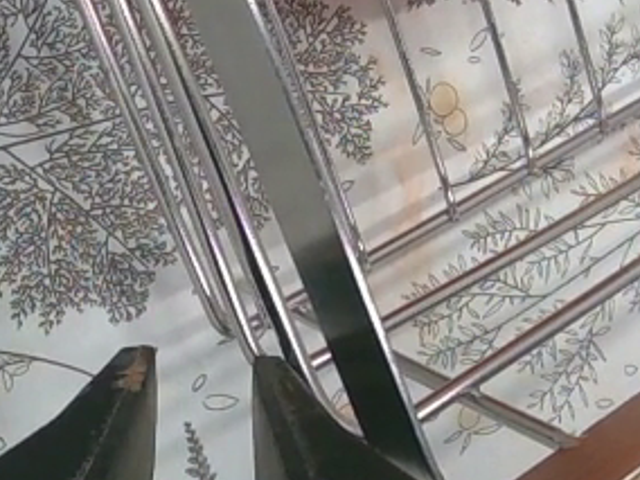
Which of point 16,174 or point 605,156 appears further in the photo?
point 605,156

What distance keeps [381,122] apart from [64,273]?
0.10m

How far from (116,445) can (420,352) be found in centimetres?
17.0

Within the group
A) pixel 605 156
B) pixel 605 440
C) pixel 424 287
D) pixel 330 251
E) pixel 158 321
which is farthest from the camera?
pixel 605 156

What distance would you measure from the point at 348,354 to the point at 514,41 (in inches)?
6.68

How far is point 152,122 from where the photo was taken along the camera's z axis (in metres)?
0.21

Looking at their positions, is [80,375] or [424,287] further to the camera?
[424,287]

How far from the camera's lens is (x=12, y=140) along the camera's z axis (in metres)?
0.19

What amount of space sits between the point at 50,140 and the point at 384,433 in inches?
4.36

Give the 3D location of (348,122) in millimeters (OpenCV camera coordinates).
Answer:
(7, -31, 242)

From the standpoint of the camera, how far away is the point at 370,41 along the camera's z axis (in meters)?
0.24

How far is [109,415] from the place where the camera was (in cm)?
10.7

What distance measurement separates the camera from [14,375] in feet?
0.65

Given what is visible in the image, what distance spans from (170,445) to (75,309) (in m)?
0.04

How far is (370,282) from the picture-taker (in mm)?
249

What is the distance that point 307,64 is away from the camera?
23.4 cm

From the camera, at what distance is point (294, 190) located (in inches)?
4.92

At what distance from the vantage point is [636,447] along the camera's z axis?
5.93 inches

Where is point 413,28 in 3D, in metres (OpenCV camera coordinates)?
(0.025, -0.059, 0.252)

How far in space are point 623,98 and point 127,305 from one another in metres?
0.18

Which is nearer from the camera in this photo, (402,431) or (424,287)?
(402,431)

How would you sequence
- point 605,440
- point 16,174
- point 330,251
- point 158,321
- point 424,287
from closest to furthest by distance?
point 330,251 → point 605,440 → point 16,174 → point 158,321 → point 424,287

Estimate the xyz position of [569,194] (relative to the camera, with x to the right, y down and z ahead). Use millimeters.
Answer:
(77, -14, 287)
